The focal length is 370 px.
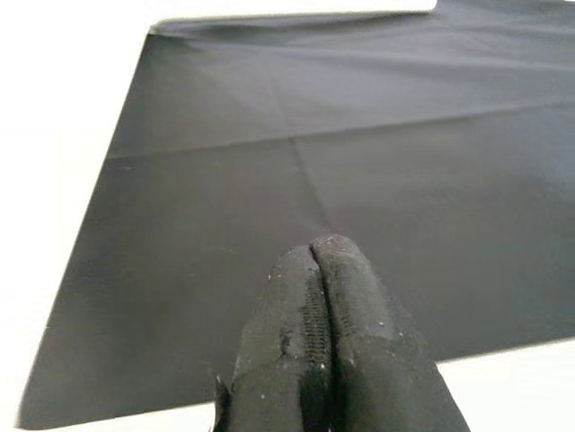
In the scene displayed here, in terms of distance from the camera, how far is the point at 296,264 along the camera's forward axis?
3.13 inches

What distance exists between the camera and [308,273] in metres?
0.07

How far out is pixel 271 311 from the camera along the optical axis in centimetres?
6.7

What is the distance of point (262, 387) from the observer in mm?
56

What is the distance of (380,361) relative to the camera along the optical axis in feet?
0.19

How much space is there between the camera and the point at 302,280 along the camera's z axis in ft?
0.24

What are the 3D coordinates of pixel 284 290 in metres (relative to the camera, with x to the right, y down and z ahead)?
(-0.001, 0.015, 0.071)

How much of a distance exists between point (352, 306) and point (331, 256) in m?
0.02

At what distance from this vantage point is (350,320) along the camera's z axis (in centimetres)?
6.4

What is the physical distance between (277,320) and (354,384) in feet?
0.05

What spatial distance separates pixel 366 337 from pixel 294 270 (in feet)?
0.07

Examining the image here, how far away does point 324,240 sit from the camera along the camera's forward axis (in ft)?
0.30

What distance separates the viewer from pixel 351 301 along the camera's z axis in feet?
0.22

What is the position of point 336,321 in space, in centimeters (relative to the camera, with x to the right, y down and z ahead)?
(0.8, 1.9, 6.5)

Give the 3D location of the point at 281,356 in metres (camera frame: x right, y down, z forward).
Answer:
(-0.001, 0.023, 0.059)
